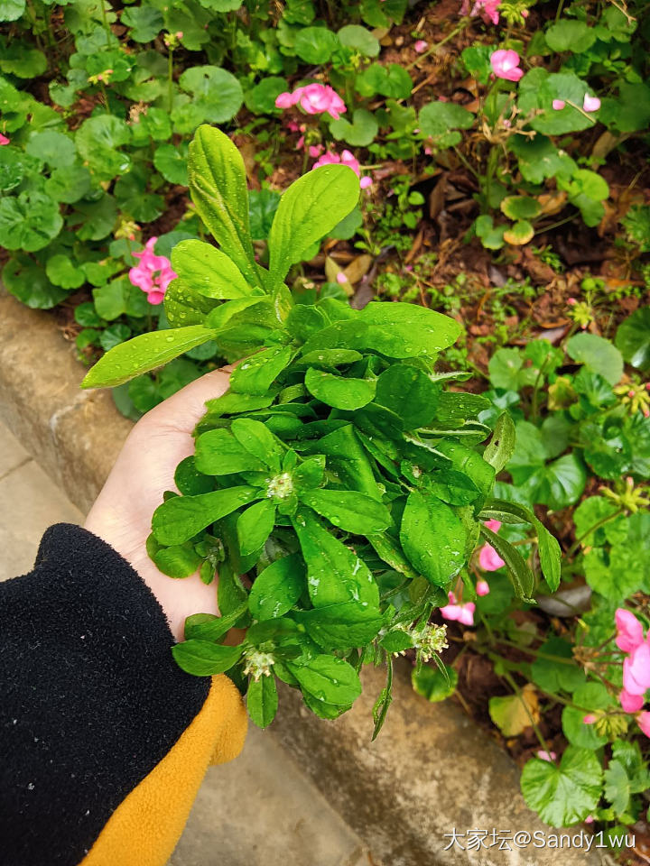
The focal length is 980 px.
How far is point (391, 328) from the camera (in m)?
0.40
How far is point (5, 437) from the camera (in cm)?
78.1
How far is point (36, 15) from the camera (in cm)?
75.5
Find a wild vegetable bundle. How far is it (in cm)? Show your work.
Location: (314, 456)
Edges: (224, 135), (377, 731)
Span in the image = √((377 − 224)² + (731 − 135)²) = 615 px
True span ≈ 24.5 cm
Distance from the camera = focal length × true span ÷ span in the image = 980 × 24.5 ÷ 615 = 39.0 cm
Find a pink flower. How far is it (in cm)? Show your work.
Location: (313, 100)
Edges: (277, 96), (344, 103)
Span in the image = √((344 − 277)² + (103 − 96)²) = 67 px
True span ≈ 4.5 cm
Distance from the camera = focal length × true span ÷ span in the image = 980 × 4.5 ÷ 67 = 65.8 cm
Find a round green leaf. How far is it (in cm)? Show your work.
Location: (563, 787)
Edges: (526, 804), (601, 769)
Span in the image = √((601 − 526)² + (804 − 769)²) = 83 px
True span ≈ 4.7 cm
Distance from the camera = focal length × true span ÷ span in the image = 980 × 4.7 ÷ 83 = 55.5 cm
